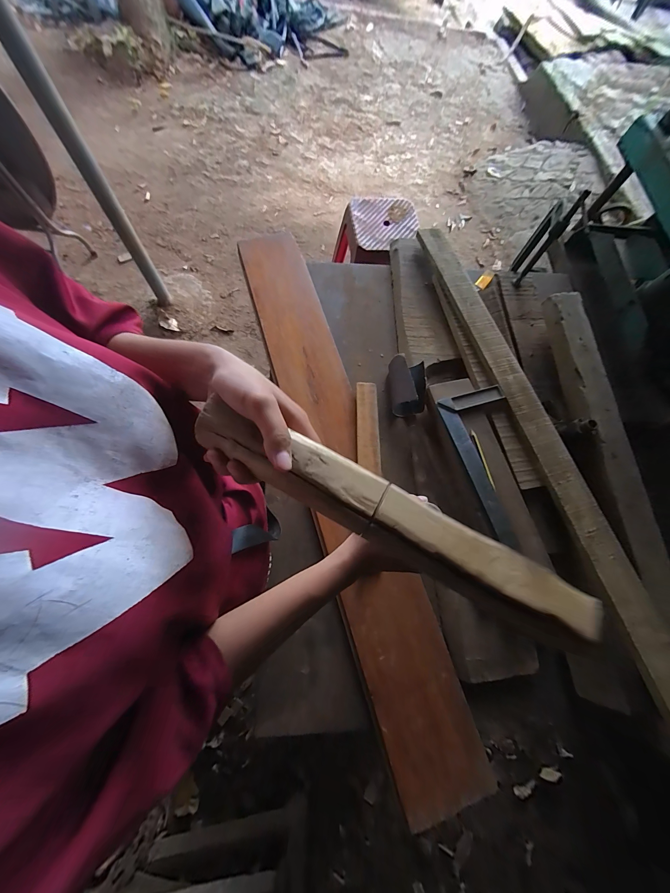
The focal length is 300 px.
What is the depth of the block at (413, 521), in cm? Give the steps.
Edge pixels: (200, 412), (601, 637)
True size ≈ 33.3 cm
Size in pixels = sqrt((601 - 200)^2 + (637 - 412)^2) = 460 px
Distance = focal length * true size / size in pixels = 300 * 33.3 / 460 = 21.7 cm
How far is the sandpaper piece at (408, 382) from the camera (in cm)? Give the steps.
Edge pixels: (401, 354), (401, 418)
True size ≈ 11.9 cm
Size in pixels = 418 - 354 = 64 px
Distance = focal length * true size / size in pixels = 300 * 11.9 / 64 = 55.8 cm
